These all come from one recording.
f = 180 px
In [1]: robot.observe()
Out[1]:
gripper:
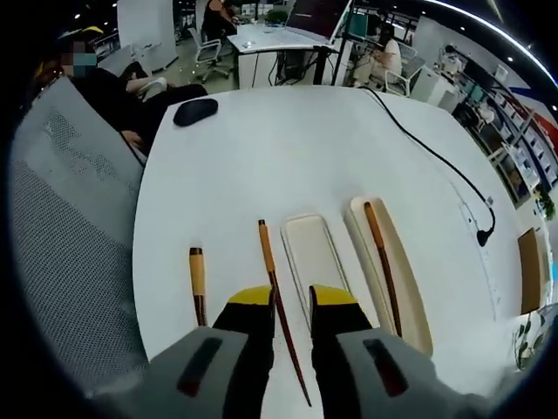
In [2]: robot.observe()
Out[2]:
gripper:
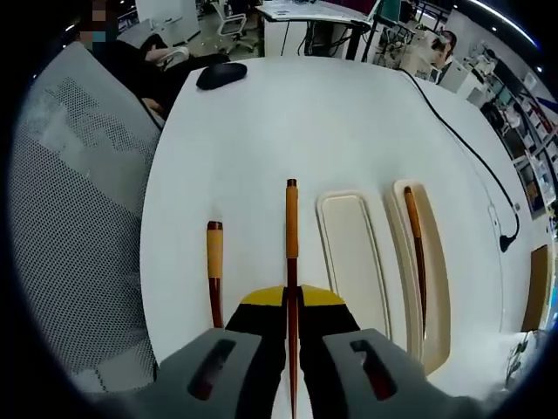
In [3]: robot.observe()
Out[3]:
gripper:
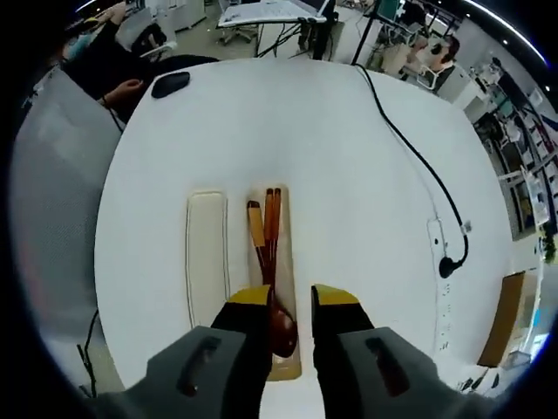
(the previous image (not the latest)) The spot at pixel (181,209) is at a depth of 7.1 inches.
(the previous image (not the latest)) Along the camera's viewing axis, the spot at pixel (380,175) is 8.1 inches out.
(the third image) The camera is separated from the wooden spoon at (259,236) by 8.0 inches.
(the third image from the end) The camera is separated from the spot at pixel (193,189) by 9.2 inches.
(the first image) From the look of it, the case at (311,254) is 7.9 inches from the camera.
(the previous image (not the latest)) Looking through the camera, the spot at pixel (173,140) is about 8.7 inches away.
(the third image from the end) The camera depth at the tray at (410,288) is 6.5 inches.
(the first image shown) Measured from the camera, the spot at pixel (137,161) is 9.4 inches away.
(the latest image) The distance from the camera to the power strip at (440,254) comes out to 9.1 inches.
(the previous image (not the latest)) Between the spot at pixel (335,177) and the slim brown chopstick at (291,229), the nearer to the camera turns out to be the slim brown chopstick at (291,229).
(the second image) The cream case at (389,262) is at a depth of 6.5 inches.
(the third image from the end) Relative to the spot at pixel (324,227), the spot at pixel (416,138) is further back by 4.7 inches.
